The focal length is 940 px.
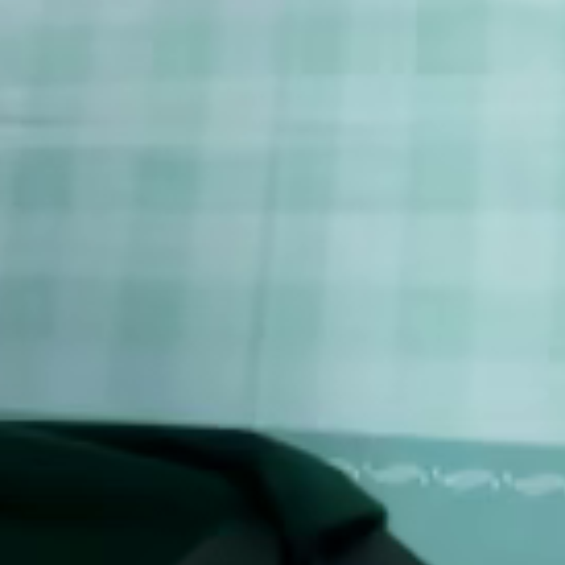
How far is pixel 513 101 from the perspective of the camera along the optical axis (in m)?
0.53

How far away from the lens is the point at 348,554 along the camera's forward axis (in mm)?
153

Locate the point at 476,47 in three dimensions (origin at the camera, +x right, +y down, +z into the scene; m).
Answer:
(0.109, -0.132, 0.537)

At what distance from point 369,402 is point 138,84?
0.788 ft

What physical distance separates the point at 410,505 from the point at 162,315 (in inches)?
6.96

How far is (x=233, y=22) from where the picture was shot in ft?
1.89

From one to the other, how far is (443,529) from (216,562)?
13.84 inches

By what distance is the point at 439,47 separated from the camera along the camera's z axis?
54.2 centimetres

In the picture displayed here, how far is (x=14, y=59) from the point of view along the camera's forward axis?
60.3 cm

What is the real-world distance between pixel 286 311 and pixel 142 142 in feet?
0.46

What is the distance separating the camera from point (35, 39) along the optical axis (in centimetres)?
60.4

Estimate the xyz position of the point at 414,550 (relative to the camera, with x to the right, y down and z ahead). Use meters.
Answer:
(0.068, 0.138, 0.479)

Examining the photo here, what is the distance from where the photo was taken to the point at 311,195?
541 millimetres

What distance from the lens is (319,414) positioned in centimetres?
51.1

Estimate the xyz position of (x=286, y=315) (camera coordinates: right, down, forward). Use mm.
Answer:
(2, 19, 530)

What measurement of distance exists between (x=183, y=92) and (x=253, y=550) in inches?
17.75

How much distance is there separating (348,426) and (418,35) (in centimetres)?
22.7

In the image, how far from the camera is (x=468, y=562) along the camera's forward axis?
1.535 ft
